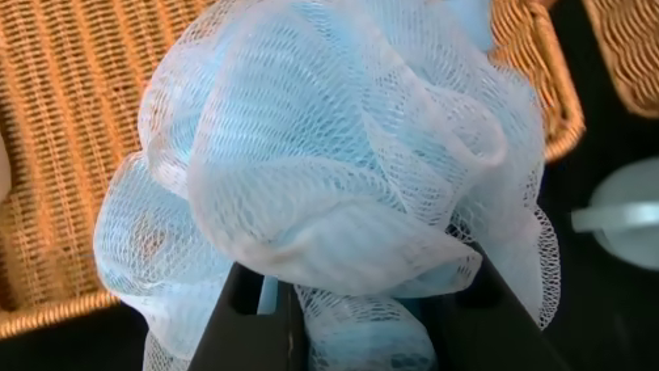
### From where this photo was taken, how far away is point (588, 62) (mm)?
It's 339 mm away.

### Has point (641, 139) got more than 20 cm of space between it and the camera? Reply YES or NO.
YES

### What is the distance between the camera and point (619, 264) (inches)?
Looks like 12.5 in.

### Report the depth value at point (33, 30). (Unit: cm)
29.9 cm, roughly.

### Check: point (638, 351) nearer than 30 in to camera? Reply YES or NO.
YES

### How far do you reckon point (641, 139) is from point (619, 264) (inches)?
Estimated: 3.9 in.

